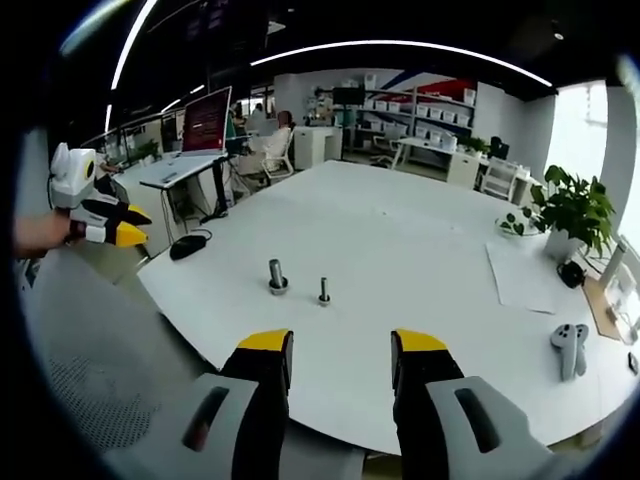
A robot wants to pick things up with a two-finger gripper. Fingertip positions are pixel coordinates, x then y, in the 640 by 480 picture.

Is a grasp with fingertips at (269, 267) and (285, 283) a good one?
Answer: Yes

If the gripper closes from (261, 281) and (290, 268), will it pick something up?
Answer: Yes

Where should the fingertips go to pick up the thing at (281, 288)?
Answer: [[261, 283], [292, 269]]

